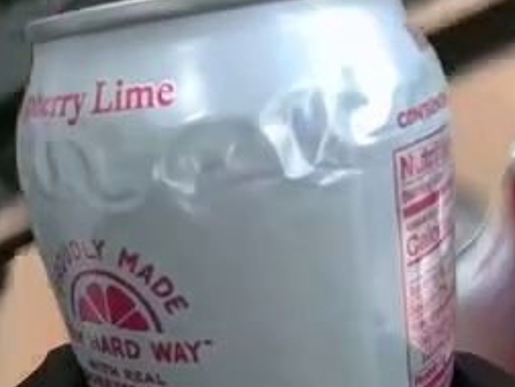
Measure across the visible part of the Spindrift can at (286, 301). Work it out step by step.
Physical span ≈ 5.2 cm
Edges: (61, 310), (451, 295)
Apparent span = √((451 − 61)² + (310 − 295)²) = 390 px
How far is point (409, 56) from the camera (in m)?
0.080
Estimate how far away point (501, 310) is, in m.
0.241
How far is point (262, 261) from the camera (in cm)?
7.3
